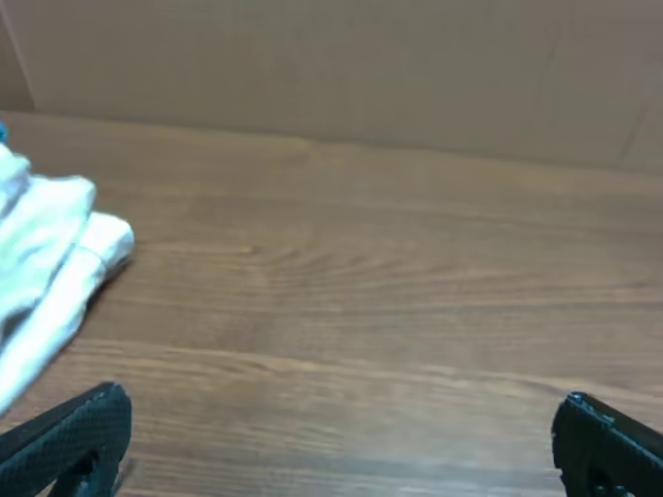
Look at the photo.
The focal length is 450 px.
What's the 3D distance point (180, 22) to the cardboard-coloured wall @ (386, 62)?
~25 centimeters
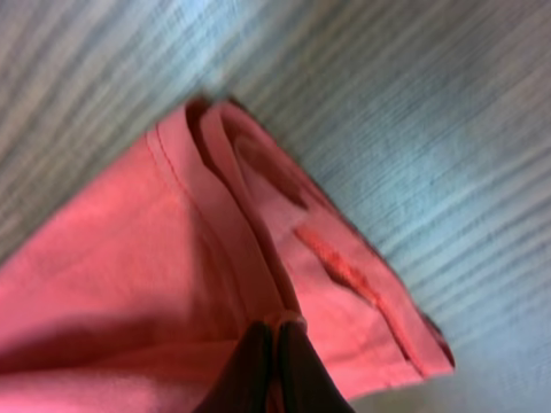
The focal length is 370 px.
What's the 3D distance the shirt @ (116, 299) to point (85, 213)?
~5 centimeters
